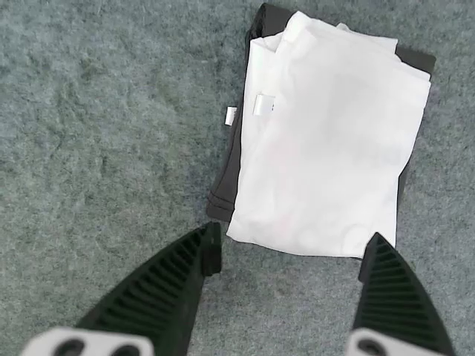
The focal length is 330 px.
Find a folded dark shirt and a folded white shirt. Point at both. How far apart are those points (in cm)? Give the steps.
Folded dark shirt: pixel (235, 170), depth ≈ 25.5 cm
Folded white shirt: pixel (330, 156), depth ≈ 23.9 cm
Gap in the image plane ≈ 6.9 cm
Depth gap = 25.5 - 23.9 = 1.6 cm
Straight-line distance = √(gap in the image plane² + depth gap²) = √(6.9² + 1.6²) = 7.1 cm
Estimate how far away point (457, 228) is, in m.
0.317
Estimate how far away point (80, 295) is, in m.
0.269
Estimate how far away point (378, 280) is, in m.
0.099
